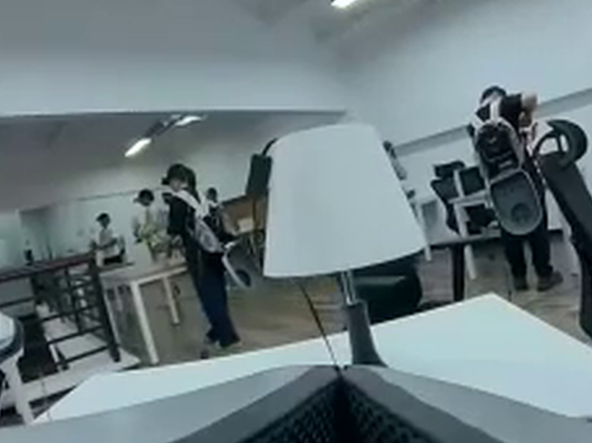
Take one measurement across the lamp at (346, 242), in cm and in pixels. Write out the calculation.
True span ~ 18.3 cm
Opposite edges: (268, 236), (421, 248)
Span in the image = sqrt((421 - 268)**2 + (248 - 236)**2) = 153 px
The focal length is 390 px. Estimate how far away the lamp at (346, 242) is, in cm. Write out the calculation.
Depth = focal length * true span / span in the image = 390 * 18.3 / 153 = 46.6 cm
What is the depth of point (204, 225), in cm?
310.2
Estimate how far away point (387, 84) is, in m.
5.033
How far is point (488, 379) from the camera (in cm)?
47.6
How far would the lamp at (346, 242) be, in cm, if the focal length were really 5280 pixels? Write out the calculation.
Depth = focal length * true span / span in the image = 5280 * 18.3 / 153 = 631.5 cm
